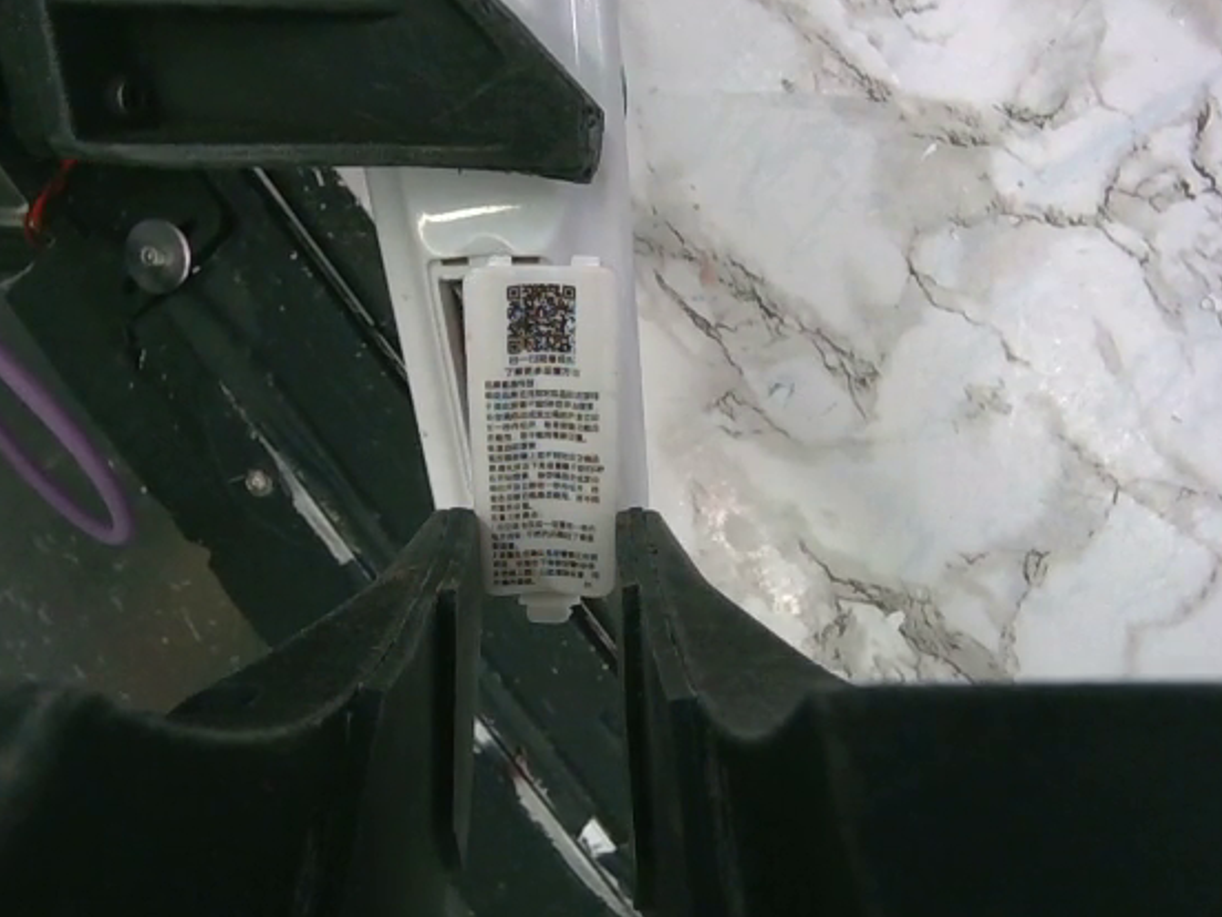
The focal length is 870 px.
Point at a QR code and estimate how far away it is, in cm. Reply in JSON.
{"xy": [541, 308], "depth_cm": 13.2}
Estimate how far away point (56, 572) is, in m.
0.40
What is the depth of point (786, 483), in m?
0.32
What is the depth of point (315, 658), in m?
0.08
